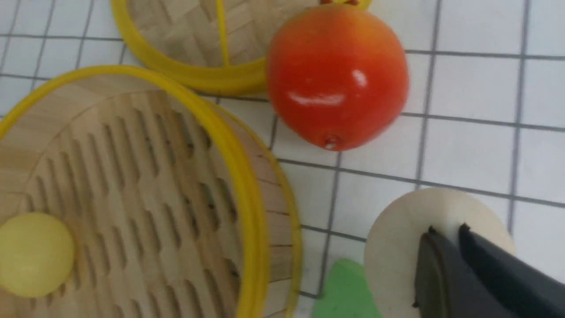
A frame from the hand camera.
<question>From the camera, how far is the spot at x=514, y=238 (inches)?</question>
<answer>~8.3 inches.</answer>
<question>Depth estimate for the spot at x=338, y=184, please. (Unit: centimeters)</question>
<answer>~25.1 centimeters.</answer>
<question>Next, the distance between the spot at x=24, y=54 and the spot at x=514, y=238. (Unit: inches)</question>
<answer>~16.8 inches.</answer>
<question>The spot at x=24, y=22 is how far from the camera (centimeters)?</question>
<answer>~38.4 centimeters.</answer>
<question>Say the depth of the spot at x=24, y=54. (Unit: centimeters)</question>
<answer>~37.5 centimeters.</answer>
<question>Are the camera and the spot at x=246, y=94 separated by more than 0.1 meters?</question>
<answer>Yes.</answer>
